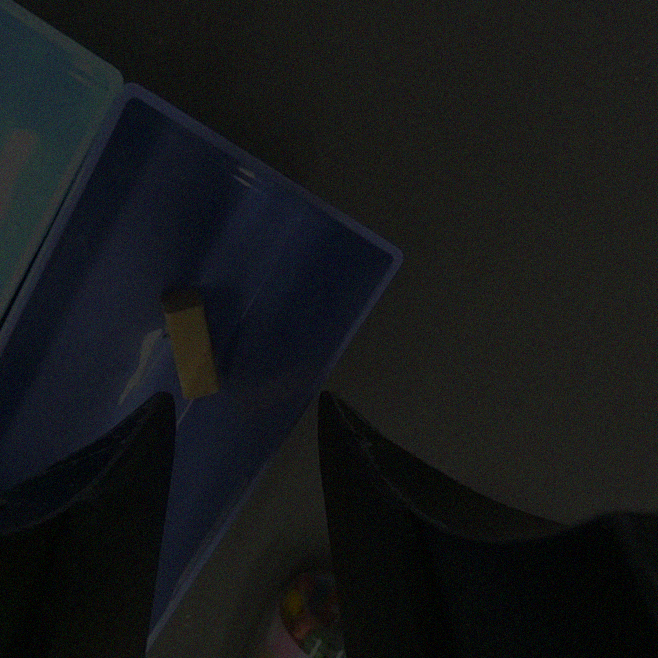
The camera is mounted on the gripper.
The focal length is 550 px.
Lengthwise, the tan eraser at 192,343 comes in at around 4 cm.
